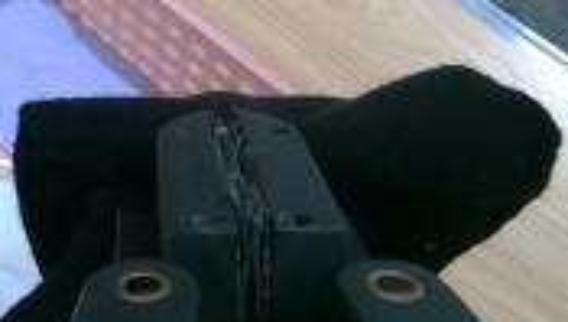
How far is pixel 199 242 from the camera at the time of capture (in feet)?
0.26

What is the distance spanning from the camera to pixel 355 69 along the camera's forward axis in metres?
0.42

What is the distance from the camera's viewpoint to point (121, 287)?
0.07 m

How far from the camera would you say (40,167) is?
5.82 inches

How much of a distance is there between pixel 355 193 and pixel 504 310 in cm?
27.4

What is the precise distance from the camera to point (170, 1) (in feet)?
1.05

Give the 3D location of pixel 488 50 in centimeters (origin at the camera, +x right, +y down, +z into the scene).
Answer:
(11.9, -6.7, 44.6)

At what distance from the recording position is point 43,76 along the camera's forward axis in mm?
371

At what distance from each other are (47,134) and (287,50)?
0.931 ft

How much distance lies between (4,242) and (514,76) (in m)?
0.30

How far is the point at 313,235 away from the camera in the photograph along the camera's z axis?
0.08 metres

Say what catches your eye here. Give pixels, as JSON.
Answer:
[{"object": "black sock", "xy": [430, 141]}]

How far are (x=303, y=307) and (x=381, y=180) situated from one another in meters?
0.05

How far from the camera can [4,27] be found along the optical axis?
0.37 metres

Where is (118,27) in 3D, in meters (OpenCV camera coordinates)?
(-0.087, -0.070, 0.360)
